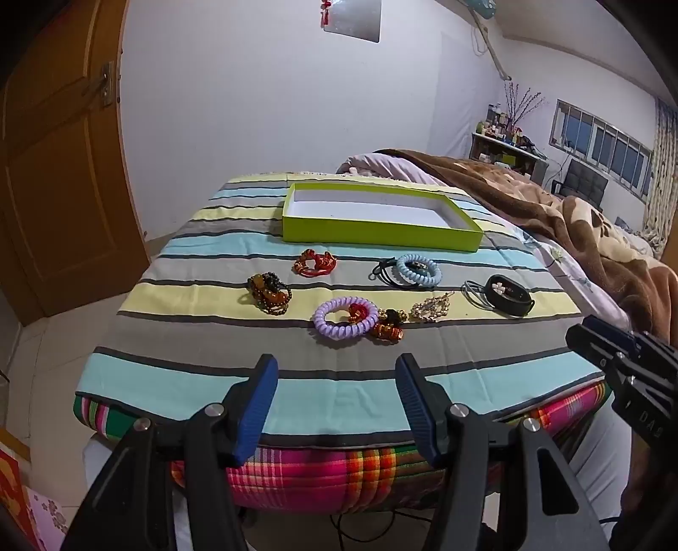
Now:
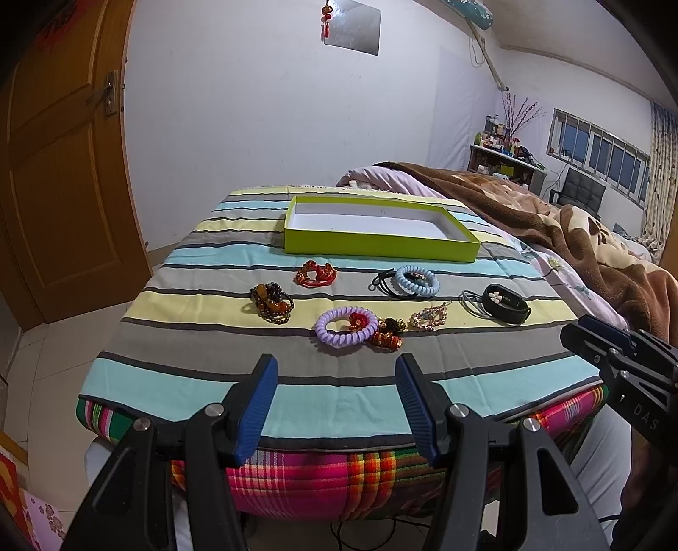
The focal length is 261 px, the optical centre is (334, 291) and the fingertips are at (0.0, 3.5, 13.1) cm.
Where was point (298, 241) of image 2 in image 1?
[297, 229]
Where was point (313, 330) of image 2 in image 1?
[312, 321]
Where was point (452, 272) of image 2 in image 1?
[454, 261]
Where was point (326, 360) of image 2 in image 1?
[325, 353]
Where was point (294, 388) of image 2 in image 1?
[292, 381]
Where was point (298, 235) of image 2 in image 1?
[297, 223]
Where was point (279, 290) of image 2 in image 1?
[276, 280]
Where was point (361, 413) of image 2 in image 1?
[360, 409]
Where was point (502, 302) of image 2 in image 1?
[505, 293]
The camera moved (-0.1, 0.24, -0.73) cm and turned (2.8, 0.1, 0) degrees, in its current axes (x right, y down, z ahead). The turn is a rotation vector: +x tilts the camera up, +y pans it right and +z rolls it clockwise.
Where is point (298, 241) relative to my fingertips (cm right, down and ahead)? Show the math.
Match in image 1: (297, 229)
Lens distortion: small
Without the rotation = (297, 229) rotated by (-2.8, -0.1, 0) degrees = (297, 242)
Parallax in x = 297 − 298 = -1 px, too small to triangulate
Depth by eye ≈ 31.8 cm
Right of the camera = (x − centre x) × depth / focal length = (298 − 334) × 31.8 / 261 = -4.4 cm
Down from the camera = (y − centre y) × depth / focal length = (241 − 291) × 31.8 / 261 = -6.1 cm
Offset = (right, down, depth) − fingertips = (-4.4, -6.1, 31.8) − (0.0, 3.5, 13.1) = (-4.4, -9.6, 18.7) cm
If I closed now, would that point be between the fingertips? no
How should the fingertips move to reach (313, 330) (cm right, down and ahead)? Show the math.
Match in image 1: (312, 321)
Lens distortion: small
Without the rotation = (312, 321) rotated by (-2.8, -0.1, 0) degrees = (311, 334)
Parallax in y = 334 − 330 = 4 px, too small to triangulate
Depth by eye ≈ 22.5 cm
Right of the camera = (x − centre x) × depth / focal length = (313 − 334) × 22.5 / 261 = -1.8 cm
Down from the camera = (y − centre y) × depth / focal length = (330 − 291) × 22.5 / 261 = 3.4 cm
Offset = (right, down, depth) − fingertips = (-1.8, 3.4, 22.5) − (0.0, 3.5, 13.1) = (-1.8, -0.1, 9.4) cm
If I closed now, would that point be between the fingertips? no
